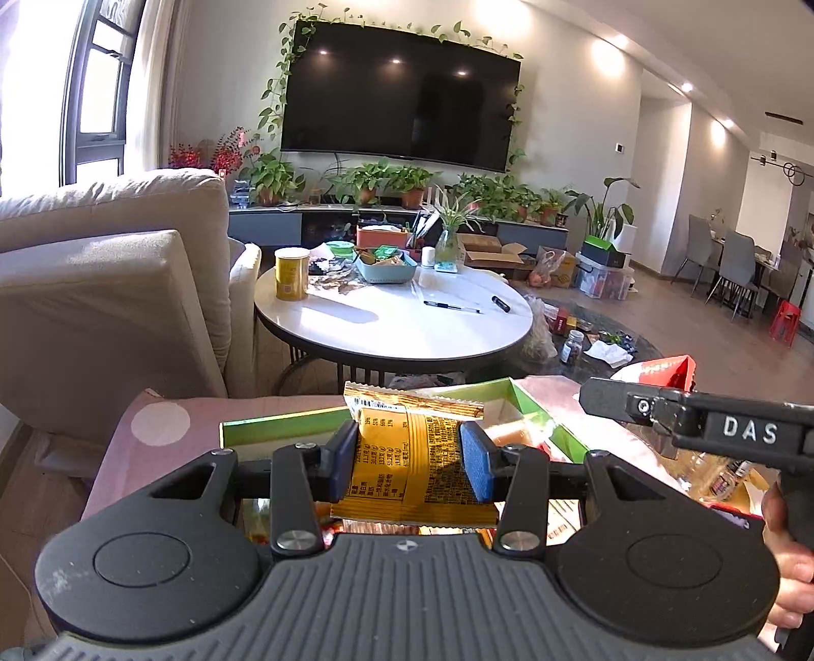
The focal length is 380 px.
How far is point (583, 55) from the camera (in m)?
2.24
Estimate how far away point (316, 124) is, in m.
2.07
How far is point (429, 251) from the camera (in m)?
1.23
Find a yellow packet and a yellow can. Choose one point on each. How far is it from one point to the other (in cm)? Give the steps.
Yellow packet: pixel (408, 467), depth ≈ 12.7 cm
Yellow can: pixel (292, 260), depth ≈ 86.0 cm
Difference across the image ≈ 35.5 cm
Depth difference = 86.0 - 12.7 = 73.3 cm
Straight-line distance = sqrt(difference across the image^2 + depth difference^2) = sqrt(35.5^2 + 73.3^2) = 81.4 cm
